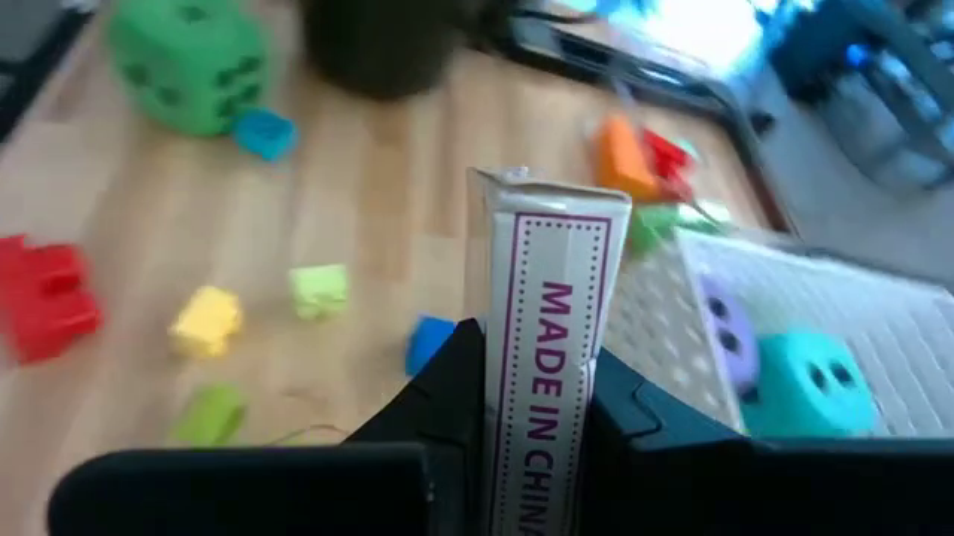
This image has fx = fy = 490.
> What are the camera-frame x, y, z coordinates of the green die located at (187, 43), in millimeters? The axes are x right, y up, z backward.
(-191, 146, -318)
